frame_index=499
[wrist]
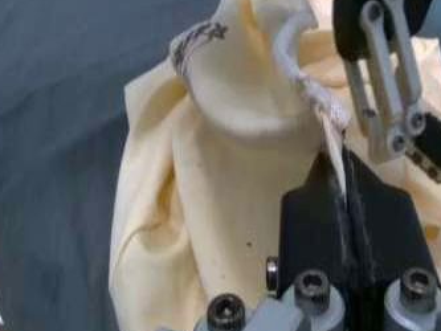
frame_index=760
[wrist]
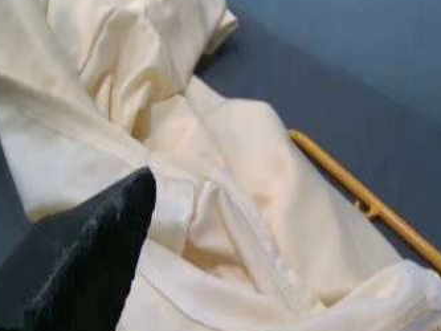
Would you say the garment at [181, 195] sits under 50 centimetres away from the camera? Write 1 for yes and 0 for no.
1

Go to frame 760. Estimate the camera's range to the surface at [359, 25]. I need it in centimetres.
62.7

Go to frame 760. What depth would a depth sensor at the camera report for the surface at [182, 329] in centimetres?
25.4

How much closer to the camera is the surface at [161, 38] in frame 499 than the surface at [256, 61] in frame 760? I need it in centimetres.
17.2

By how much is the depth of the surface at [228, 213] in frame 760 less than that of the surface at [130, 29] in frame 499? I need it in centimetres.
14.5

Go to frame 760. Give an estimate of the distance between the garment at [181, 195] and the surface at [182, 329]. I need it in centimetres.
7.4

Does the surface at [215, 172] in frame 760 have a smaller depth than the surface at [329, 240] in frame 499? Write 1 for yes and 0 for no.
0

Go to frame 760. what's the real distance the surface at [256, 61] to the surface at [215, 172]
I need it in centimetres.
28.5

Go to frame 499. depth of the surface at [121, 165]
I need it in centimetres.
30.7

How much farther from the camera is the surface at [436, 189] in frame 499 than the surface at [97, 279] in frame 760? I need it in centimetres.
17.5

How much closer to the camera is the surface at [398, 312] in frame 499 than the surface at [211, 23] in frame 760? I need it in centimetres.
46.8

